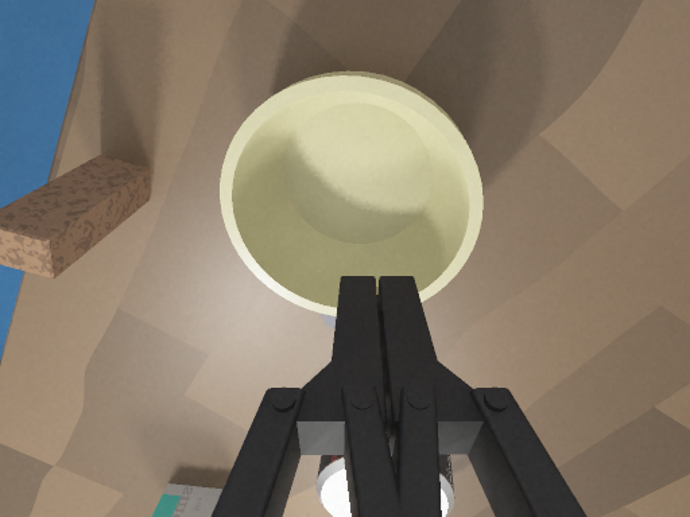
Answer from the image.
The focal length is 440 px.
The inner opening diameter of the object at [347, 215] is 3.5 inches.
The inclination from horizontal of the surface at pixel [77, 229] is 90°.
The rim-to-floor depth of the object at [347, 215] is 1.4 inches.
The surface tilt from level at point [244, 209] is 85°.
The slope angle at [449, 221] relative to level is 74°.
